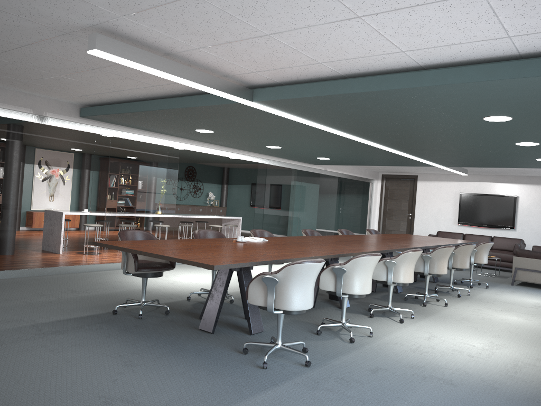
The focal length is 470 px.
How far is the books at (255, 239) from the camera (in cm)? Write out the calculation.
Opposite edges: (243, 239), (267, 240)
True size: about 26.6 cm
Size in the image = sqrt((267 - 243)^2 + (240 - 239)^2) = 24 px
Depth = focal length * true size / size in the image = 470 * 26.6 / 24 = 520.9 cm
